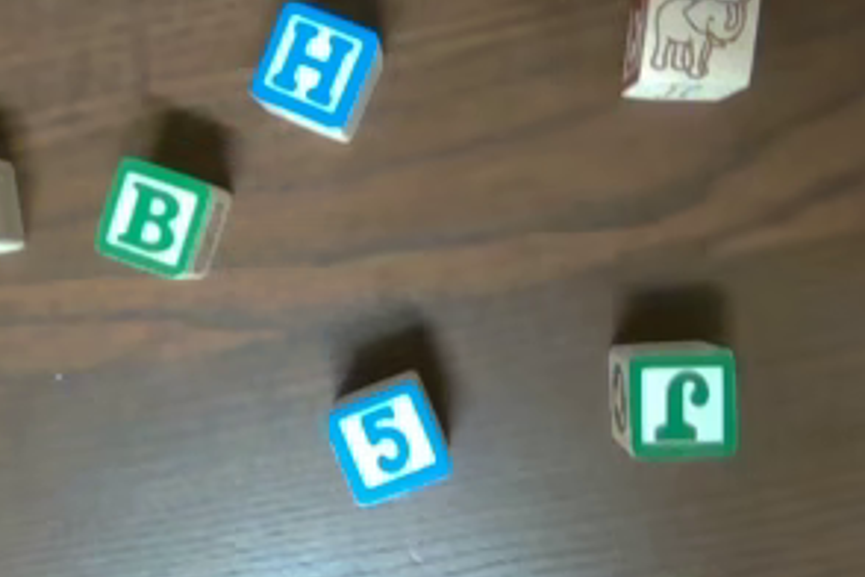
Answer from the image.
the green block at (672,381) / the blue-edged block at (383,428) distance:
8 centimeters.
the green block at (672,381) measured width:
3 centimeters.
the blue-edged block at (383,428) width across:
3 centimeters.
